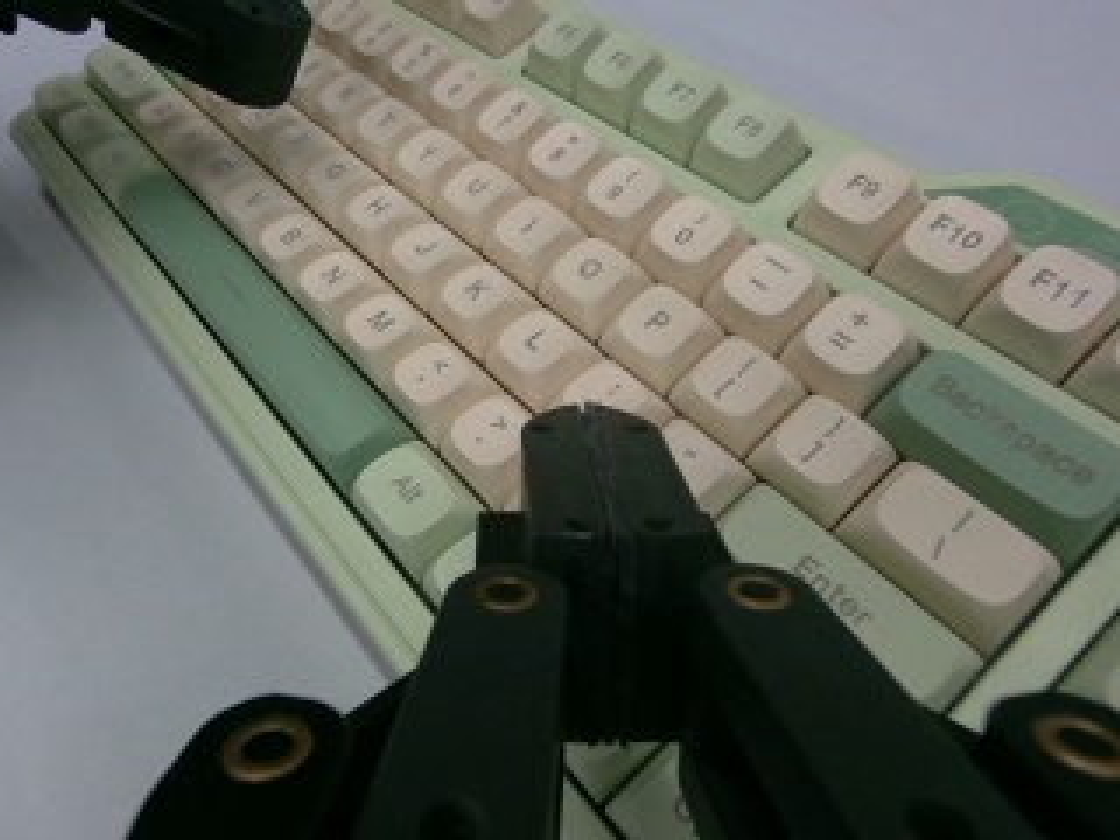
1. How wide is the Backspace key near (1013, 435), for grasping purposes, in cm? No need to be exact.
2 cm.
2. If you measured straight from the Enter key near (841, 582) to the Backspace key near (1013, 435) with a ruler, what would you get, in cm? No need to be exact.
4 cm.
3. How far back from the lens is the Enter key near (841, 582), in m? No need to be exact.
0.11 m.
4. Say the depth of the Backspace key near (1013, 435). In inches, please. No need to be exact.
5 in.
